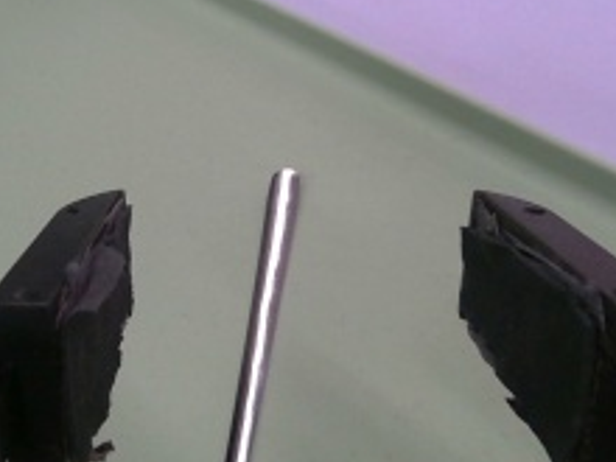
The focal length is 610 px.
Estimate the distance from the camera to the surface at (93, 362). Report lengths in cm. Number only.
7.6

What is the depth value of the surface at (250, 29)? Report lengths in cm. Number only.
25.3

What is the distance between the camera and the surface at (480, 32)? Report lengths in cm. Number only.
23.6

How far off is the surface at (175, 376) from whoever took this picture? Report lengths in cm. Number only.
18.6

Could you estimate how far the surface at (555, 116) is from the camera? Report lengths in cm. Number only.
21.3

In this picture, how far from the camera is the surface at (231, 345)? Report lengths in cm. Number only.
18.8

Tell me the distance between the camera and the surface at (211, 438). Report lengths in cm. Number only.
17.6

